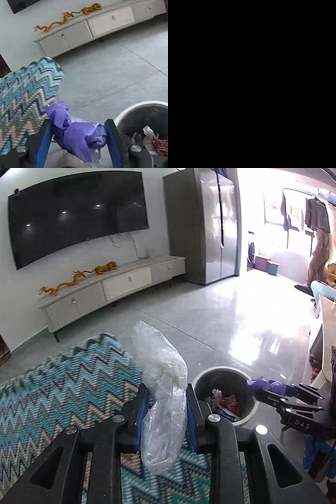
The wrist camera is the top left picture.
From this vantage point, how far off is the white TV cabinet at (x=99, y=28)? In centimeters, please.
About 154.8 cm.
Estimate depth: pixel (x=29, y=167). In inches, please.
Close to 2.4 in.
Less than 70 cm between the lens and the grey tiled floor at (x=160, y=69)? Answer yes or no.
No.
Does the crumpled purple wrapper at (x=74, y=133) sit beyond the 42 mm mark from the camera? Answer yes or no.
Yes.
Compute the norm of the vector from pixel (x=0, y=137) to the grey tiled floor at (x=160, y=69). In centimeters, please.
Somewhere around 103.8 cm.
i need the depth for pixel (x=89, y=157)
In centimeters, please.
9.3 cm.
